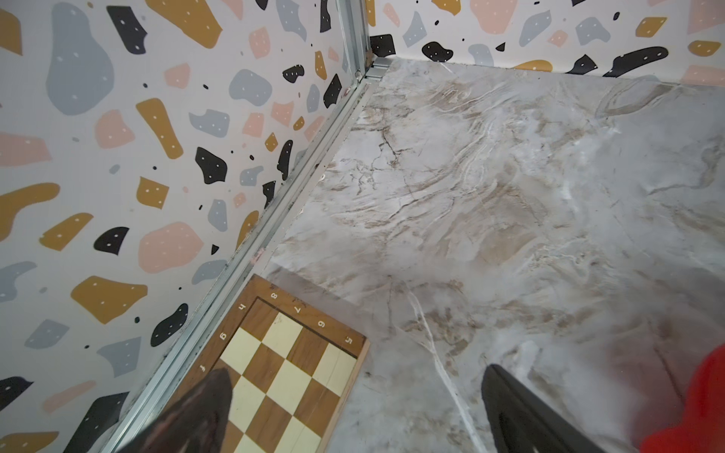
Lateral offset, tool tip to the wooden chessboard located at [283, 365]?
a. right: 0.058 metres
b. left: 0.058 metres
b. left: 0.058 metres
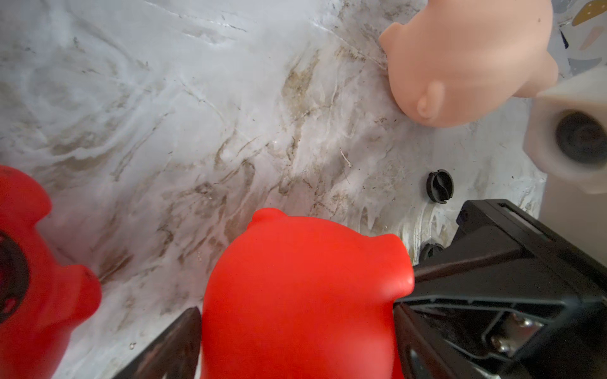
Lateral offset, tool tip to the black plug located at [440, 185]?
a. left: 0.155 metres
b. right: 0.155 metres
b. right: 0.155 metres
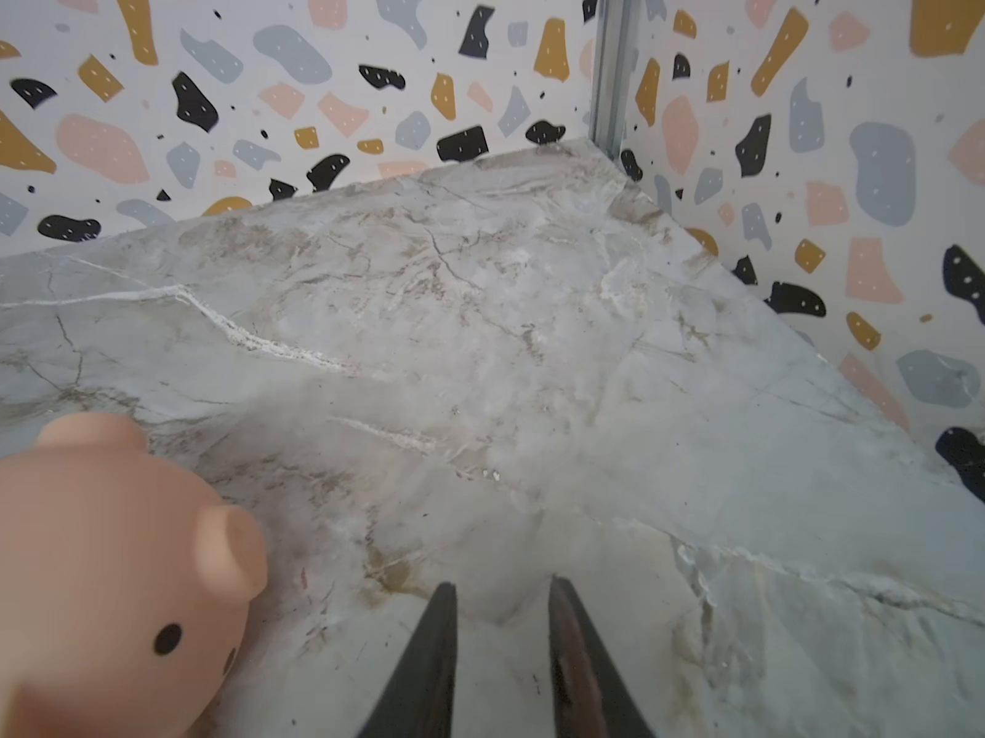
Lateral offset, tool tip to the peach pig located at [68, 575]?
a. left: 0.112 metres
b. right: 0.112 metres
a. left: 0.112 metres
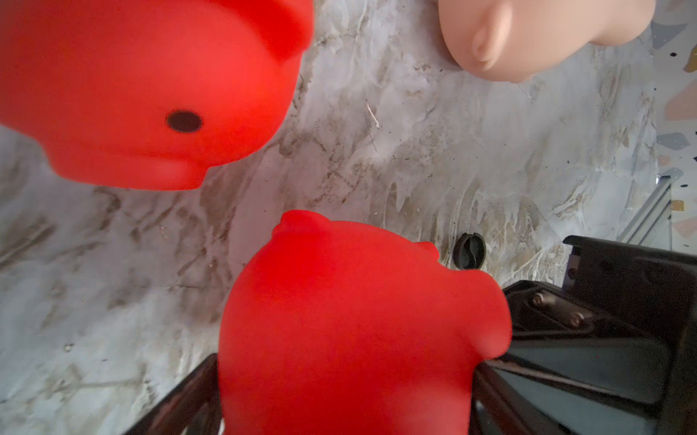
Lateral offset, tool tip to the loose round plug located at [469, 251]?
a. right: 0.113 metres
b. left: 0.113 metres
a. right: 0.113 metres
